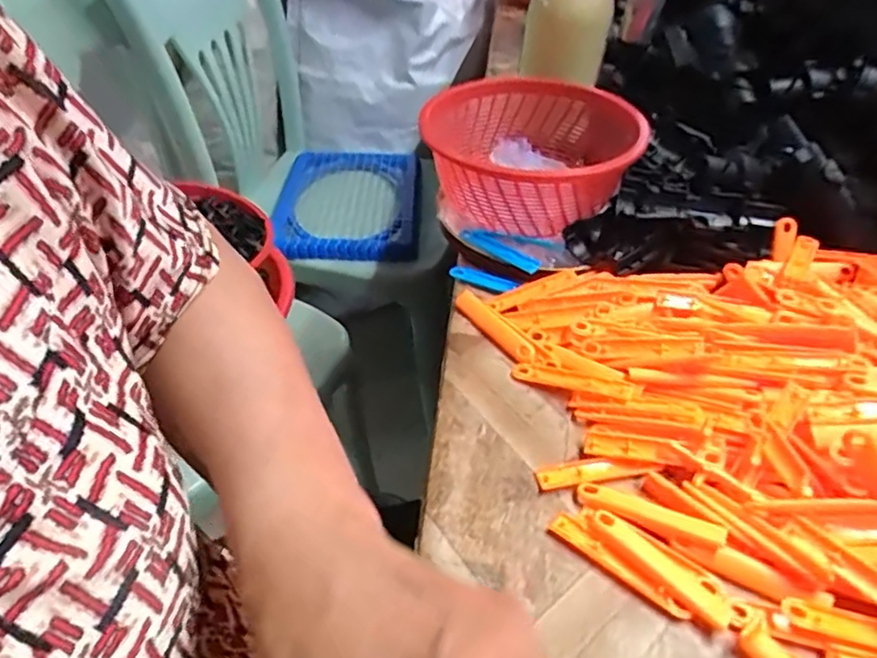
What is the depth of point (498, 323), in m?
0.433
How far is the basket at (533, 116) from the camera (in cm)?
52.4
